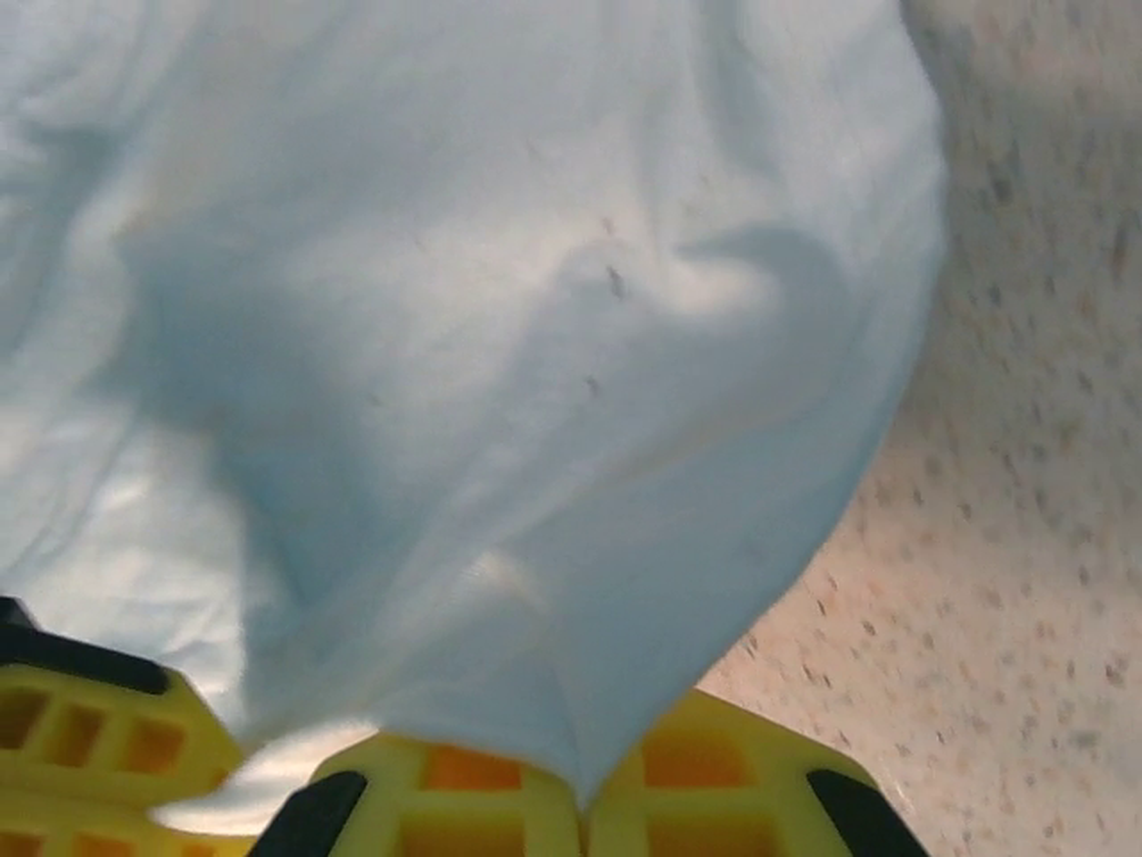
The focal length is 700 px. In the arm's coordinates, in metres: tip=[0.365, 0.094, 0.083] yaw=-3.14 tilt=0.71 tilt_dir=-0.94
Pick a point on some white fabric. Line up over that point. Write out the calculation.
White fabric: at (457, 343)
Going straight down, the gripper lands at: (718, 622)
Offset right in the picture ≈ -0.073 m
Offset up in the picture ≈ 0.069 m
Picture right, in the arm's axes = (cos(yaw), sin(yaw)) = (cos(-3.14), sin(-3.14)) = (-1.000, -0.002)
Picture up, in the arm's axes = (-sin(yaw), cos(yaw)) = (0.002, -1.000)
Move = offset right × picture right + offset up × picture up = -0.073 × (-1.000, -0.002) + 0.069 × (0.002, -1.000) = (0.073, -0.069) m
New position = tip + move = (0.365, 0.094) + (0.073, -0.069) = (0.438, 0.025) m
Distance to move = √(0.073² + (-0.069)²) = 0.100 m
Lined up already (within 0.02 m)? 0.100 ≥ 0.02, so no
